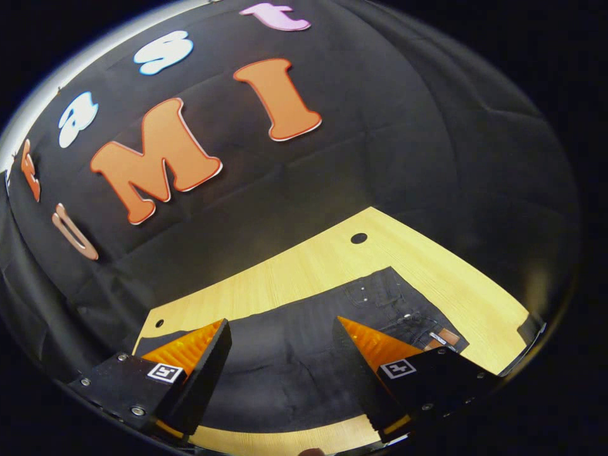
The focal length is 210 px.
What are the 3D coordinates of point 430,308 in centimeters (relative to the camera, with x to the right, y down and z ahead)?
(25.6, 17.1, 31.2)

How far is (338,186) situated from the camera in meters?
0.676

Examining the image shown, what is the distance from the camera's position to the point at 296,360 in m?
0.309

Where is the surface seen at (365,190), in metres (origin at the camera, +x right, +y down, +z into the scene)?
(0.231, -0.156, 0.717)

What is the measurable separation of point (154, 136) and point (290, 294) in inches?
25.32

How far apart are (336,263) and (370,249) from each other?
4.26 inches

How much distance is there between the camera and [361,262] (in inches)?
20.80

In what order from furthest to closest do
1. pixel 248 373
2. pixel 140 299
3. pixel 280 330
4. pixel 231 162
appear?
pixel 140 299
pixel 231 162
pixel 280 330
pixel 248 373

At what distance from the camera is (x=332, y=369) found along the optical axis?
0.269 metres

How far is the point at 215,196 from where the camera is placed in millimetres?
567

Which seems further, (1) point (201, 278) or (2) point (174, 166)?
(1) point (201, 278)

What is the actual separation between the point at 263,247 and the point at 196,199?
30.1 centimetres

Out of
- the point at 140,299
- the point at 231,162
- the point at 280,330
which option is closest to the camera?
the point at 280,330

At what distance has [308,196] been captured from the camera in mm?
661

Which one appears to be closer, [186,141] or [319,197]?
[186,141]

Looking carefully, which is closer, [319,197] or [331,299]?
[331,299]

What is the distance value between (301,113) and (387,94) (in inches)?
13.06

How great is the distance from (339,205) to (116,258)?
92.3 cm

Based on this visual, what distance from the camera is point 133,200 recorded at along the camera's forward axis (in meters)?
0.469

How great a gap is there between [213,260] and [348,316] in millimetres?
533

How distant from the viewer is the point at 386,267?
0.477 metres

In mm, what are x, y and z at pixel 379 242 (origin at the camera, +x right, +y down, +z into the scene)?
(225, 48, 576)

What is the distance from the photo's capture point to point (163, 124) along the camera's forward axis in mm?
399
